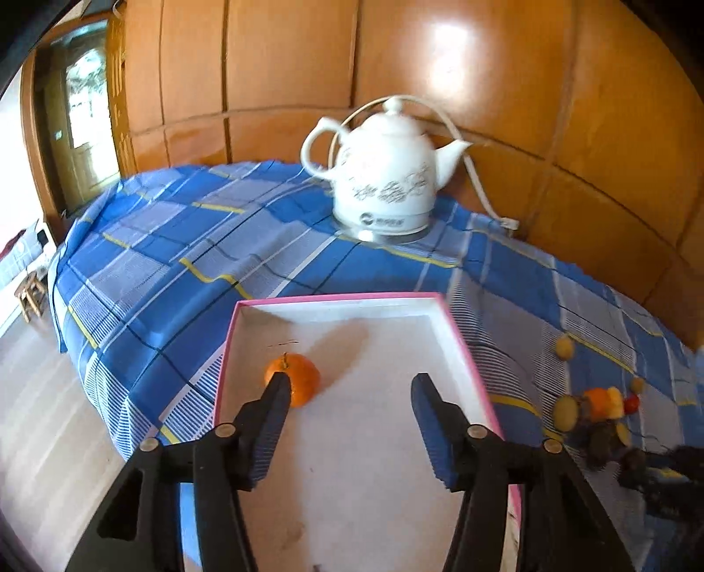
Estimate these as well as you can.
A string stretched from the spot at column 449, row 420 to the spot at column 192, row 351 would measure twenty-two centimetres.
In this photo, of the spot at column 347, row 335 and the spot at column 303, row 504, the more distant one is the spot at column 347, row 335.
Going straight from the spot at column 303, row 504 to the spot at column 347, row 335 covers fifteen centimetres.
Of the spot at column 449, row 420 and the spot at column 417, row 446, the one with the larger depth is the spot at column 417, row 446.
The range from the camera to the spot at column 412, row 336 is twenty-five centimetres.
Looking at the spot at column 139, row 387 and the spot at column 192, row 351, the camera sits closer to the spot at column 139, row 387.
